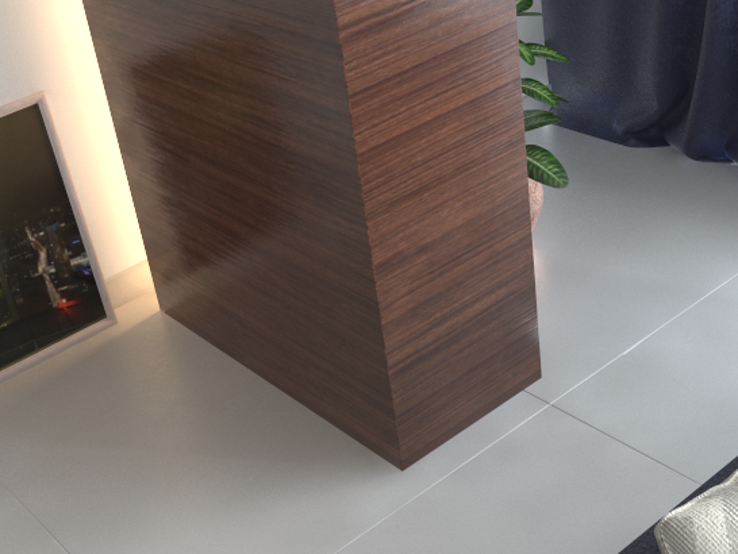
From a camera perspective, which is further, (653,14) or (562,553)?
(653,14)

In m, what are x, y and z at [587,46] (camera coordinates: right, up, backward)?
(0.72, 0.77, -3.97)

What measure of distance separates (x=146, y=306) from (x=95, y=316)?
164 millimetres

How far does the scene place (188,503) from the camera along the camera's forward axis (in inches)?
105

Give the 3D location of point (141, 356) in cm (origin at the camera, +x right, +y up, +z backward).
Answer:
(-62, -21, -321)

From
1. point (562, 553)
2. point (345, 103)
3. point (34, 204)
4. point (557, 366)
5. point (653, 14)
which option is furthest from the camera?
point (653, 14)

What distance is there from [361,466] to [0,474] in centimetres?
88

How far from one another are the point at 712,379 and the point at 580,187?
3.40ft

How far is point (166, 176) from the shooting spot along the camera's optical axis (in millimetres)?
2981

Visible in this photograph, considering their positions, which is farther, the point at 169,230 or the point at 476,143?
the point at 169,230

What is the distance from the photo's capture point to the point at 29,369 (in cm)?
322

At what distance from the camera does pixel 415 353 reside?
258 cm

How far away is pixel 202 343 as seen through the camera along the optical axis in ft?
10.6

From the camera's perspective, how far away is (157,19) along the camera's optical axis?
266cm

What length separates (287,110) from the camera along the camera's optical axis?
2.40 metres

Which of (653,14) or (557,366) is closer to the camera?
(557,366)

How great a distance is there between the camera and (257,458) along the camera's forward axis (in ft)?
9.13

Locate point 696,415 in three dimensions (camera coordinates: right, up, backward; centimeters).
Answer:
(74, -31, -272)

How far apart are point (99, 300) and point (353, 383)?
98 centimetres

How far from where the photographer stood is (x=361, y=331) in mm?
2554

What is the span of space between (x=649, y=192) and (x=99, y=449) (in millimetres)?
1803

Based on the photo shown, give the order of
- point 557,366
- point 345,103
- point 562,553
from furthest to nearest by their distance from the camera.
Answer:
point 557,366 → point 562,553 → point 345,103

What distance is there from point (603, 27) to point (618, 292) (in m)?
1.08
